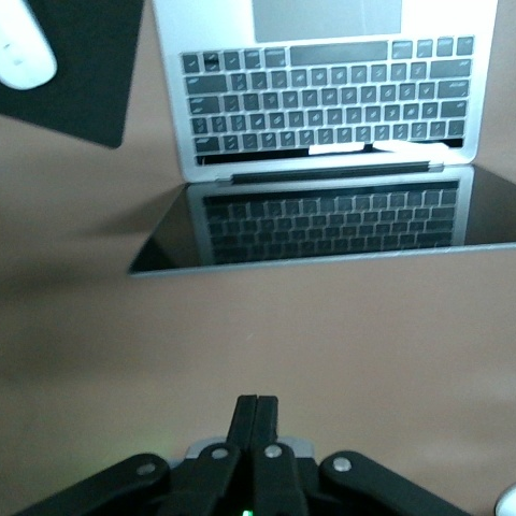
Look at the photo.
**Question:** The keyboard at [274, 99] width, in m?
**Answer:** 0.089

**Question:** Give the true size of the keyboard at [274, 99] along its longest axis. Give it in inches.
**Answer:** 10.6

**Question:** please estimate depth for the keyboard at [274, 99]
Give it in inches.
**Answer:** 15.6

